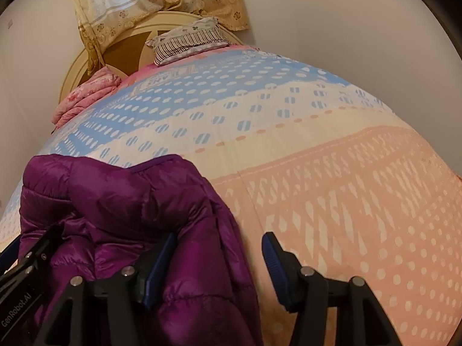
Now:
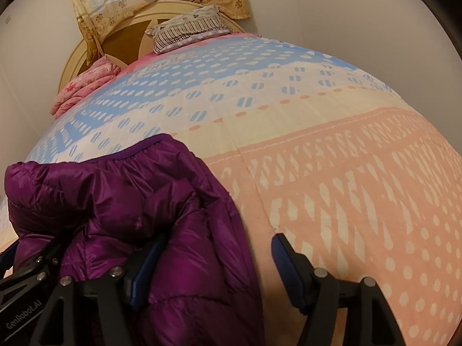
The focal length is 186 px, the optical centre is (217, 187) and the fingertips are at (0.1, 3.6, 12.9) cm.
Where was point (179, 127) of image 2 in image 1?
[186, 149]
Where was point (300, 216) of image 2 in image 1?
[289, 229]
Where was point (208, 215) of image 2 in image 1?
[218, 220]
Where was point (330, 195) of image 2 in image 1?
[314, 211]
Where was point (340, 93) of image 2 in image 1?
[330, 115]
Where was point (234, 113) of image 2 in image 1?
[235, 137]
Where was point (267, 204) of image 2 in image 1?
[263, 219]
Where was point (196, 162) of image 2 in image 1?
[204, 179]
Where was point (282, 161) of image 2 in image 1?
[276, 182]
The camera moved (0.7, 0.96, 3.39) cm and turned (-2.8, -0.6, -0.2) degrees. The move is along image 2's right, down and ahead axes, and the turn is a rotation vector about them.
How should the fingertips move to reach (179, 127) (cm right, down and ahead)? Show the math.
In image 1: (186, 149)
Lens distortion: too large to triangulate
Depth ≈ 23.9 cm
Right of the camera ≈ -5.0 cm
Down from the camera ≈ -8.1 cm
Offset = (right, down, depth) - fingertips = (-5.0, -8.1, 23.9) - (0.1, 3.6, 12.9) = (-5.1, -11.7, 11.0) cm
Between the fingers? no
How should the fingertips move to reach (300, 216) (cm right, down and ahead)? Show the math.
In image 1: (289, 229)
Lens distortion: small
Corrected for the turn = (289, 229) rotated by (2.8, 0.6, 0.2) degrees = (290, 220)
Disparity in x = 290 - 300 = -10 px
Pixels from centre = 290 - 217 = 73 px
Depth = (focal length × move right - pixels from centre × move ahead) / disparity = (186 × 0.7 - 73 × 3.39) / (-10) = (130.2 - 247.47) / (-10) = -117.27 / (-10) = 11.7 cm
Right of the camera ≈ 5.7 cm
Down from the camera ≈ 2.0 cm
Offset = (right, down, depth) - fingertips = (5.7, 2.0, 11.7) - (0.1, 3.6, 12.9) = (5.6, -1.6, -1.2) cm
Between the fingers? no
